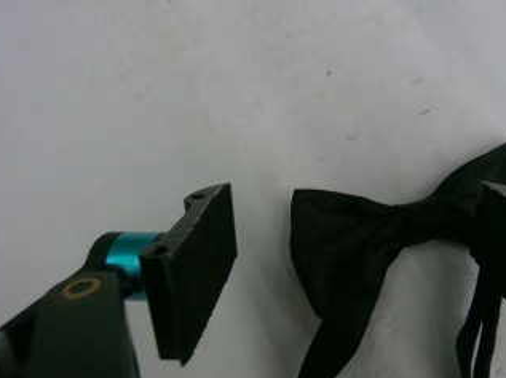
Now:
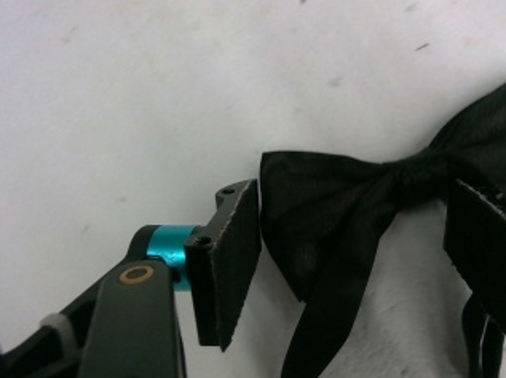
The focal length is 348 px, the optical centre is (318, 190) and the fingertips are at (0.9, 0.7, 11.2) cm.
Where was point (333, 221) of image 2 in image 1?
[349, 250]
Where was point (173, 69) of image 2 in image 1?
[222, 122]
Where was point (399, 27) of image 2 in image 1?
[406, 96]
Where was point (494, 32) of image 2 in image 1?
[483, 103]
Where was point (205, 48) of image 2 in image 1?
[249, 107]
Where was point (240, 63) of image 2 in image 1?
[276, 119]
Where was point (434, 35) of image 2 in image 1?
[434, 104]
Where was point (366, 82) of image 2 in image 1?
[378, 138]
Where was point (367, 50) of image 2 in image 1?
[379, 113]
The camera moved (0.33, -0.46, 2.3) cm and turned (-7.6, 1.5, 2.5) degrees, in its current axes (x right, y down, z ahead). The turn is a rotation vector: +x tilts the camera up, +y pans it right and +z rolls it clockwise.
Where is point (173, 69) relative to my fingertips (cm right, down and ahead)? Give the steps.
In image 1: (222, 122)
Lens distortion: small
Corrected for the turn = (222, 122) rotated by (7.6, -1.5, -2.5) degrees = (204, 76)
Parallax in x = 204 − 173 = 31 px
Pixels from centre = 204 − 318 = -114 px
Depth = (focal length × move right − pixels from centre × move ahead) / parallax = (348 × 0.33 − (-114) × 2.3) / 31 = (114.84 − (-262.2)) / 31 = 377.04 / 31 = 12.2 cm
Right of the camera = (x − centre x) × depth / focal length = (173 − 318) × 12.2 / 348 = -5.1 cm
Down from the camera = (y − centre y) × depth / focal length = (69 − 190) × 12.2 / 348 = -4.2 cm
Offset = (right, down, depth) − fingertips = (-5.1, -4.2, 12.2) − (0.9, 0.7, 11.2) = (-6.0, -4.9, 1.0) cm
Between the fingers? no
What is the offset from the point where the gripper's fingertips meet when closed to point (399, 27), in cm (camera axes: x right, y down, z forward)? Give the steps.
In image 1: (406, 96)
Lens distortion: small, but there's too little parallax to triangulate reliably
Depth by eye ≈ 12.0 cm
Right of the camera = (x − centre x) × depth / focal length = (399 − 318) × 12.0 / 348 = 2.8 cm
Down from the camera = (y − centre y) × depth / focal length = (27 − 190) × 12.0 / 348 = -5.6 cm
Offset = (right, down, depth) − fingertips = (2.8, -5.6, 12.0) − (0.9, 0.7, 11.2) = (1.9, -6.3, 0.8) cm
Between the fingers? no
